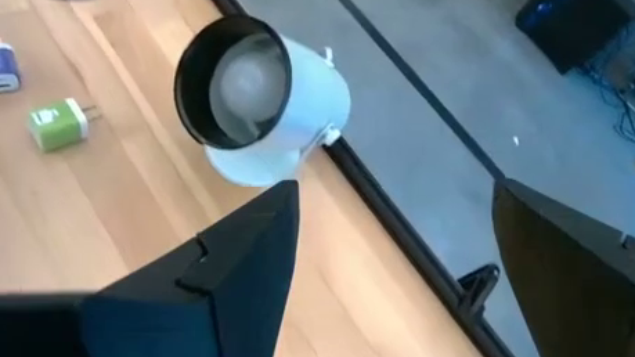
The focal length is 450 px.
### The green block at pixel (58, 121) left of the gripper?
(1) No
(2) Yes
(2) Yes

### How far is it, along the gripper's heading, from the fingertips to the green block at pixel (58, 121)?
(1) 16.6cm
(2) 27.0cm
(2) 27.0cm

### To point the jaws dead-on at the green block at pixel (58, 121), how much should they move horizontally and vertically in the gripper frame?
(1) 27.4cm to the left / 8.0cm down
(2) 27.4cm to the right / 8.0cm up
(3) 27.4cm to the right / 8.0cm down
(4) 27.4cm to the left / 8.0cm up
(1) 27.4cm to the left / 8.0cm down

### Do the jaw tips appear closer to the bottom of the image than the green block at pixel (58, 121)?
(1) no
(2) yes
(2) yes

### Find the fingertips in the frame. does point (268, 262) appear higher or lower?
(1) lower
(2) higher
(1) lower

